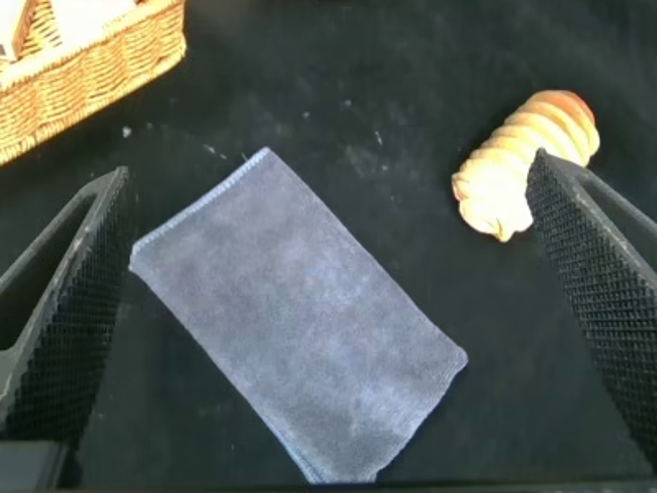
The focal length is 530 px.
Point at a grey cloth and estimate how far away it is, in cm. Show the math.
Pixel: (340, 363)
Edge pixels: (189, 207), (408, 439)
Size in the image = √((408 − 189)² + (439 − 207)²) = 319 px
Physical size ≈ 17.8 cm
Distance = focal length × physical size ÷ size in the image = 530 × 17.8 ÷ 319 = 29.6 cm
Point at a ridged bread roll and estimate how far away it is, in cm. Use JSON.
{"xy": [549, 124], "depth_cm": 38.0}
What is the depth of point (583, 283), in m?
0.105
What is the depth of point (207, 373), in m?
0.287
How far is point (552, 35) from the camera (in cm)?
48.2
